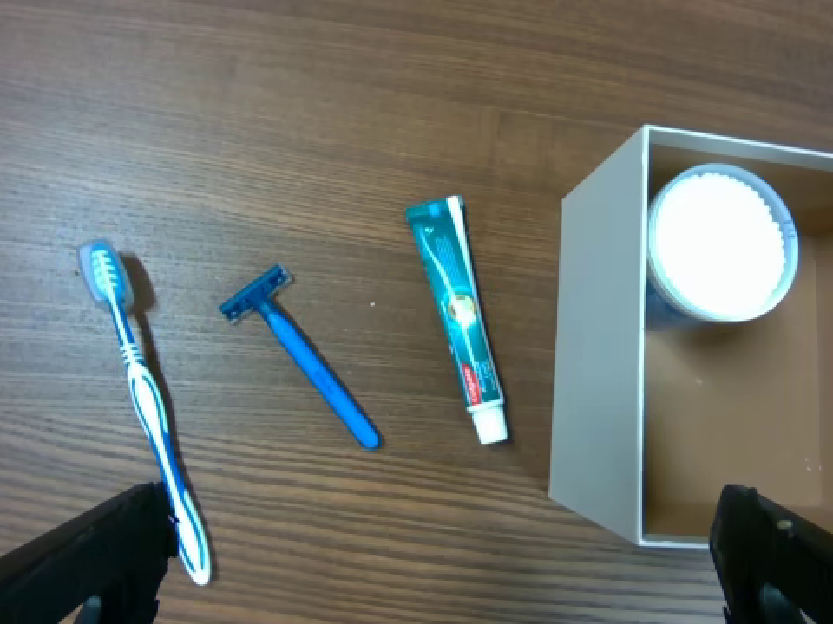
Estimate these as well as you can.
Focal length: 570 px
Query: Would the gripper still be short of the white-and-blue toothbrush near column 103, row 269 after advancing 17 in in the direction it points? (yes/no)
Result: no
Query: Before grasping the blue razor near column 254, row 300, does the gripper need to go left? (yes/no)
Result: yes
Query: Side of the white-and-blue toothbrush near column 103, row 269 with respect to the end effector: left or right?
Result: left
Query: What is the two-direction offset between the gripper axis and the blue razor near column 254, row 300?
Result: left 4.0 in; down 2.2 in
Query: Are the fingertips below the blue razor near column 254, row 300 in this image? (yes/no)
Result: yes
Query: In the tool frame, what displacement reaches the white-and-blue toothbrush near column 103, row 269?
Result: left 6.8 in; down 1.3 in; forward 7.6 in
